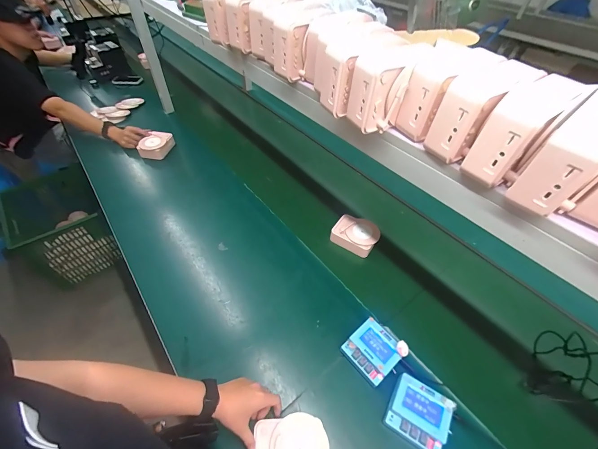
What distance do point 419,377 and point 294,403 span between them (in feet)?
0.86

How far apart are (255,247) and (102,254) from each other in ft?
3.77

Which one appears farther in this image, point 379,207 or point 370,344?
point 379,207

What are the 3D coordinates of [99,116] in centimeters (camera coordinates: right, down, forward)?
(-93.0, -50.5, 127.7)

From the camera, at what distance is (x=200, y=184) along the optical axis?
44.73 inches

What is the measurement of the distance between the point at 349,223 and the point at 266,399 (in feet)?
1.70

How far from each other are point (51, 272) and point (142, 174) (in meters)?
0.91

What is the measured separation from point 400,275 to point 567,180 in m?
0.55

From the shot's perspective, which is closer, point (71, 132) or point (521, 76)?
point (521, 76)

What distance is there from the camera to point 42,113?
49.40 inches

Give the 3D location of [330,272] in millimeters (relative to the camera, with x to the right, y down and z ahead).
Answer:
(88, 135, 776)

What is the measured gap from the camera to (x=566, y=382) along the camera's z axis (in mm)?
559

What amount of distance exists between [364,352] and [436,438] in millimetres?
182

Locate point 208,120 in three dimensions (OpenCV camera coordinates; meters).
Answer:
(-0.444, -0.512, 1.345)

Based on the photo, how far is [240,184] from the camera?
3.479ft

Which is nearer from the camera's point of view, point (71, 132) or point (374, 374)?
point (374, 374)

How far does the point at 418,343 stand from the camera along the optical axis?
697 mm

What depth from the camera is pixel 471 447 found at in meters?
0.52

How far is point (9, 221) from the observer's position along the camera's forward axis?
4.562ft

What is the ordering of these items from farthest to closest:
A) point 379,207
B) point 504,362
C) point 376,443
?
point 379,207 > point 504,362 > point 376,443

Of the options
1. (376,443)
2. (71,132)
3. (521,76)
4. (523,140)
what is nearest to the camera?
(523,140)

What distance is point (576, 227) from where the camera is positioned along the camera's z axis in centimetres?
29.8

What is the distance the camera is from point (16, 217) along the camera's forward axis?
143.3 centimetres
